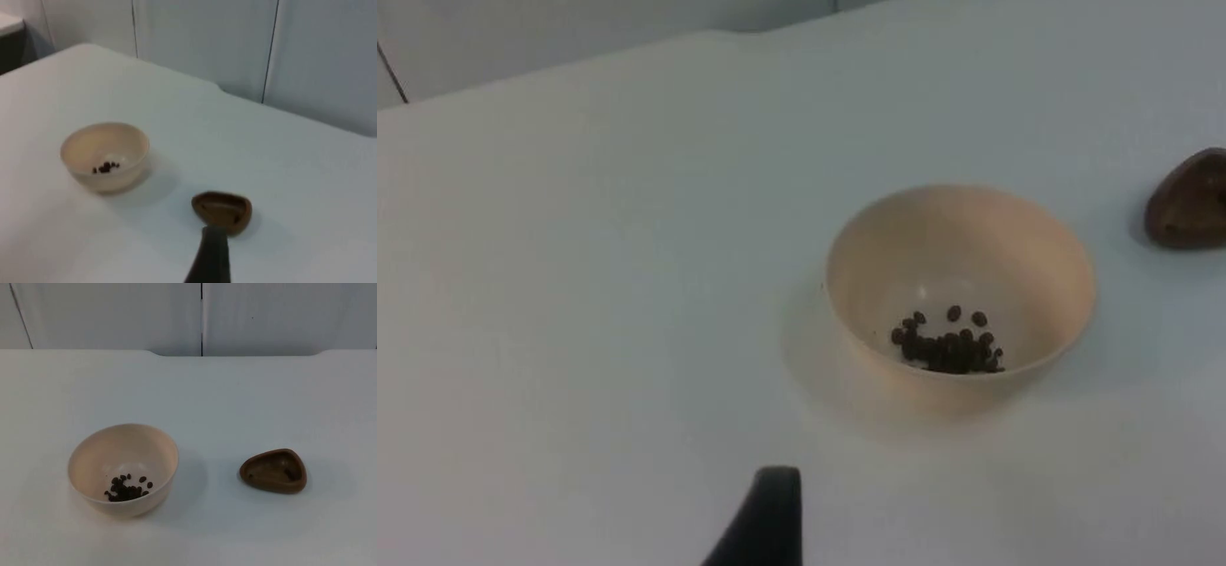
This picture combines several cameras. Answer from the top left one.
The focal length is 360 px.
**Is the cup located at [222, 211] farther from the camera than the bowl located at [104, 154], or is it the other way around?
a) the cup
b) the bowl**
b) the bowl

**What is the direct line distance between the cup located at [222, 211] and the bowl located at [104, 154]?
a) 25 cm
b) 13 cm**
a) 25 cm

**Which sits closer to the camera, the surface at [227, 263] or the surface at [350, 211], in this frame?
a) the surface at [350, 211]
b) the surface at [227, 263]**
b) the surface at [227, 263]

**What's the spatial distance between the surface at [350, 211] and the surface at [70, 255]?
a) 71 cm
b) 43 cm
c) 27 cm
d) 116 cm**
b) 43 cm

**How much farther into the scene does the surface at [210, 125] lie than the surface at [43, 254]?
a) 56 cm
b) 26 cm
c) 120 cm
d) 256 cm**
b) 26 cm

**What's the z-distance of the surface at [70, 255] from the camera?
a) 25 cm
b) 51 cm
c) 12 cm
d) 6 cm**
b) 51 cm

